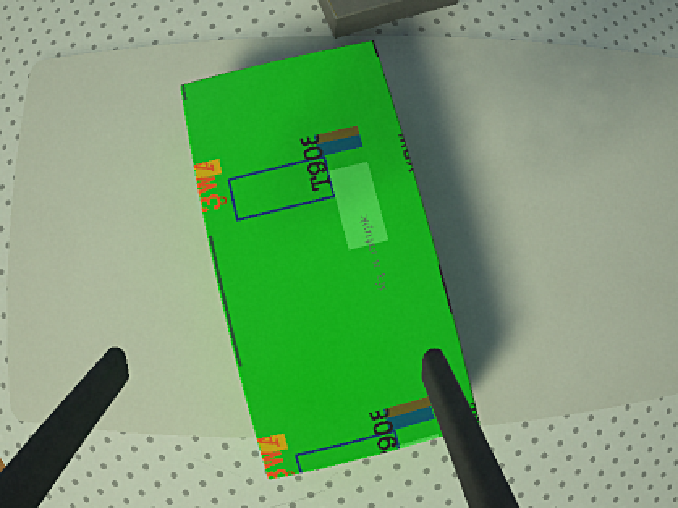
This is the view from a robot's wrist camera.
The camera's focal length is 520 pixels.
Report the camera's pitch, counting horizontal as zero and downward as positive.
~84 degrees
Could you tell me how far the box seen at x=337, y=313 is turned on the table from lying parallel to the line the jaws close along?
~77 degrees
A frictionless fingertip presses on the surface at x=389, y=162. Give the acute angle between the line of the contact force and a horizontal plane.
~90 degrees
